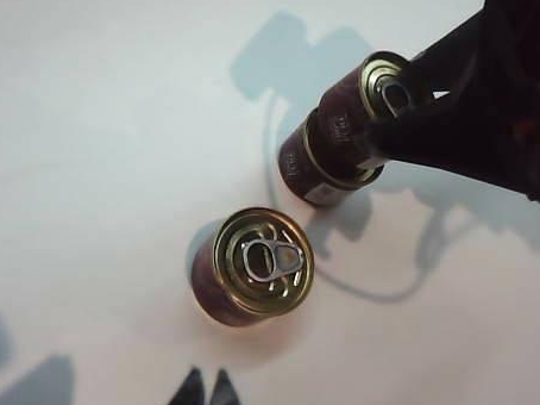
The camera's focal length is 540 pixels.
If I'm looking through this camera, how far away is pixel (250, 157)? 32 cm
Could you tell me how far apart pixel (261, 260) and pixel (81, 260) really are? 9 cm
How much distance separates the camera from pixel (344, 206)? 34 cm
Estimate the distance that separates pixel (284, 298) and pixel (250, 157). 10 cm
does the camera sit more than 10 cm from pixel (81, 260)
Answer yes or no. yes
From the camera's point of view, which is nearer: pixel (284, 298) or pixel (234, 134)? pixel (284, 298)
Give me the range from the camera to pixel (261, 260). 26 cm
